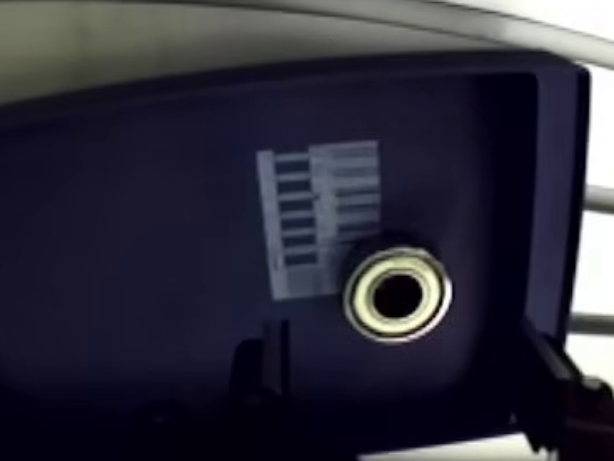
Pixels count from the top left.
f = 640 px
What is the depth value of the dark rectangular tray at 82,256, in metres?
approx. 0.201 metres
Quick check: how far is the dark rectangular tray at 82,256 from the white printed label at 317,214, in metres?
approx. 0.077 metres
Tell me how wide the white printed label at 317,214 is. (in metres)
approx. 0.035 metres
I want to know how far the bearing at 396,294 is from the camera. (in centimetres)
approx. 20.2 centimetres
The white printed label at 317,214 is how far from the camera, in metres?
approx. 0.195 metres
